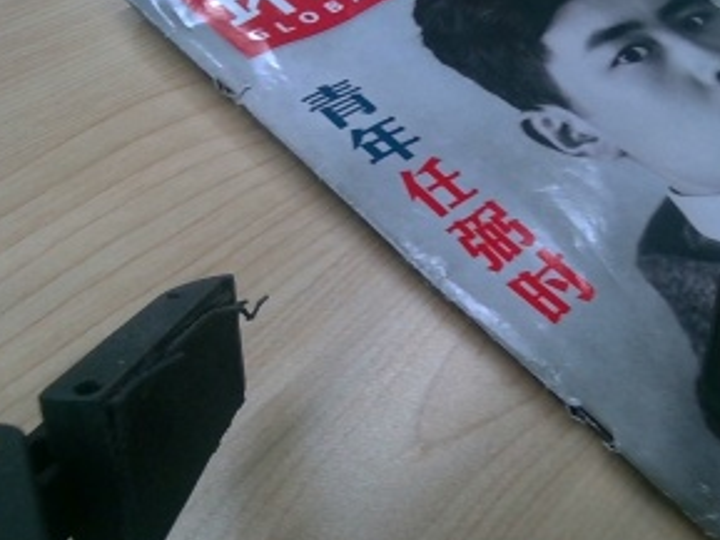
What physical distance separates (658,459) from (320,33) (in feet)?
0.499

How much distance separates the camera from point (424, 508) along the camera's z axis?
0.348 feet

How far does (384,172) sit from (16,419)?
0.326 feet

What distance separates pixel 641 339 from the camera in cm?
11.7

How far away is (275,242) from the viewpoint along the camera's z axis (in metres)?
0.141

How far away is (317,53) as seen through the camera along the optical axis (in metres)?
0.169

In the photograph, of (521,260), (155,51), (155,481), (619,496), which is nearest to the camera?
(155,481)

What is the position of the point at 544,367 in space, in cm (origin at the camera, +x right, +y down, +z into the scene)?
(4.0, 2.1, 11.4)

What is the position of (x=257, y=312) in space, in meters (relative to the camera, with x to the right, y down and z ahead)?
(-0.024, 0.010, 0.131)

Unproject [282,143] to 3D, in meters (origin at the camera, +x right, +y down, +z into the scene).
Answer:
(-0.020, -0.035, 0.149)

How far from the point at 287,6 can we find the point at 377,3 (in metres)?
0.030

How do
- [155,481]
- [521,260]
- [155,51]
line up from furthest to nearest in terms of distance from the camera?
[155,51] → [521,260] → [155,481]

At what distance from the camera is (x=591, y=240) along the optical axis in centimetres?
13.2

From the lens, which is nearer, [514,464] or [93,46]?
[514,464]

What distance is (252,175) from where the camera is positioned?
0.153 metres

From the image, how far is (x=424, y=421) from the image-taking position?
0.115m

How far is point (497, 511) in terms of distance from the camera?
105mm

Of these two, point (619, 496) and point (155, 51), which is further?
point (155, 51)

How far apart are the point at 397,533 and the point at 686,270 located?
92 millimetres

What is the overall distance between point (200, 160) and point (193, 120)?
1.6cm

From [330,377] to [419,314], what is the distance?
0.083 ft

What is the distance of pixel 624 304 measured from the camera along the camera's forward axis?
0.400 ft

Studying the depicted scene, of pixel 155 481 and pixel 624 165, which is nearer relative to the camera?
pixel 155 481
